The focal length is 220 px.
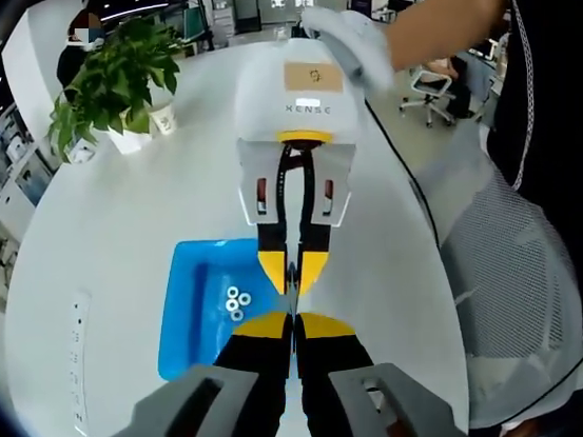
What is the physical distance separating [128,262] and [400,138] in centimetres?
190.0

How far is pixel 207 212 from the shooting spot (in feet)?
1.115

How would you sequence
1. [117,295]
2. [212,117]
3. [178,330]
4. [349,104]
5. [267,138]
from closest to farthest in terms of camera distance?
[349,104] < [267,138] < [178,330] < [117,295] < [212,117]

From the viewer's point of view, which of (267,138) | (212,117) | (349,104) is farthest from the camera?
(212,117)

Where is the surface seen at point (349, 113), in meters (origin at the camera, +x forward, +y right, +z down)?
(0.085, 0.025, -0.045)

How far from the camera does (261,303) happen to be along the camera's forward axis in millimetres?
252

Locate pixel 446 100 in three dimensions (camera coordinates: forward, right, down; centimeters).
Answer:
(163.9, 159.2, -120.1)

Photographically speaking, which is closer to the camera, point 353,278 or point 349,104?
point 349,104

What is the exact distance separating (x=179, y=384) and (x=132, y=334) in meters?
0.286

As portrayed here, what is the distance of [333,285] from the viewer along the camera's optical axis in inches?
10.34

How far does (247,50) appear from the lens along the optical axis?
3.407 ft

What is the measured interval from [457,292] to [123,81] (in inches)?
25.86

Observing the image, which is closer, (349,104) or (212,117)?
(349,104)

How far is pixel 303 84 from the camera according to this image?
0.265 ft

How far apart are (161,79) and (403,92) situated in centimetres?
273.8

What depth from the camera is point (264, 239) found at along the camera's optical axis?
0.168 m

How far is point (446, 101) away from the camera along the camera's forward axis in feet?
5.402

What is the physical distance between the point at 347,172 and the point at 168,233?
0.295m

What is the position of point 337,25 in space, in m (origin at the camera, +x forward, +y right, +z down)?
(0.073, 0.022, -0.090)

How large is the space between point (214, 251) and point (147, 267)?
137mm

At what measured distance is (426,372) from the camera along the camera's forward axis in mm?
183

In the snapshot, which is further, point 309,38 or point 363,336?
point 363,336

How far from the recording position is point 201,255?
0.870ft
